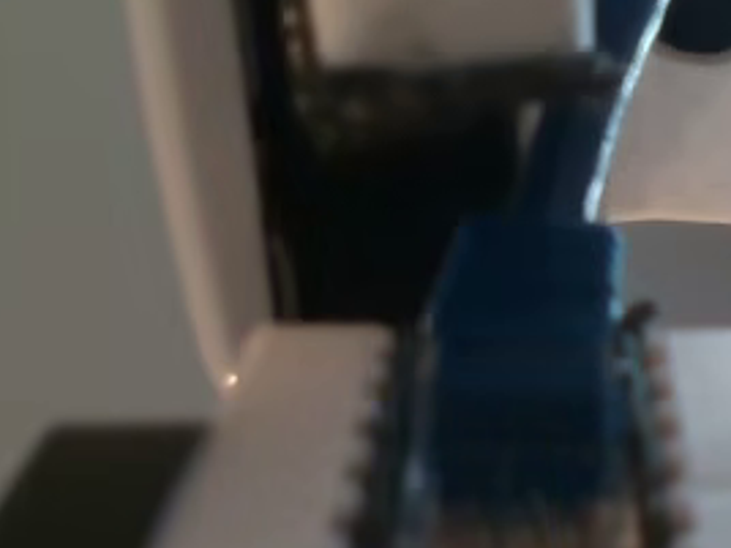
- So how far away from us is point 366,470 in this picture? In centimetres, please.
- About 9.7 centimetres.
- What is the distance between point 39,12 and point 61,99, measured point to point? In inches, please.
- About 3.6 inches.
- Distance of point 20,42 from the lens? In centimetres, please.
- About 156.6 centimetres.
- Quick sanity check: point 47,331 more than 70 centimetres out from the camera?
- Yes.
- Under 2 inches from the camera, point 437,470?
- No.
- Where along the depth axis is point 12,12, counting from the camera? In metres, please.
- About 1.576 metres.
